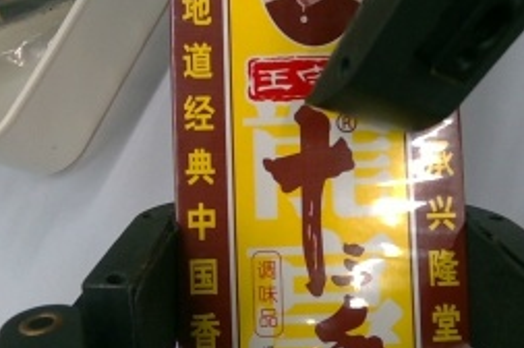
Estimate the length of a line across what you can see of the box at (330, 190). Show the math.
Physical span ≈ 5.2 cm
Endpoints: (177, 195), (461, 187)
Apparent span = sqrt((461 - 177)^2 + (195 - 187)^2) = 284 px
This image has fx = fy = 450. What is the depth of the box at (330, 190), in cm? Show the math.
Depth = focal length * physical span / apparent span = 450 * 5.2 / 284 = 8.2 cm
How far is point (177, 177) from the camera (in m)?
0.084
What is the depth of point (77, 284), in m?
0.201
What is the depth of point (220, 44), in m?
0.084
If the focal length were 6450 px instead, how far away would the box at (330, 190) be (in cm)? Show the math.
Depth = focal length * physical span / apparent span = 6450 * 5.2 / 284 = 118.1 cm
